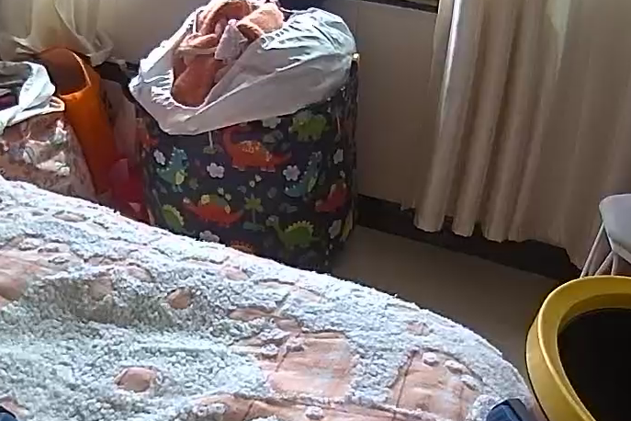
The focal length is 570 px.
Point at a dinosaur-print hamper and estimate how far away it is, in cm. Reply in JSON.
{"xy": [269, 187], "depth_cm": 116.4}
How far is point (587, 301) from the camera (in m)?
0.374
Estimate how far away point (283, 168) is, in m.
1.141
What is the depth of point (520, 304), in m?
1.268
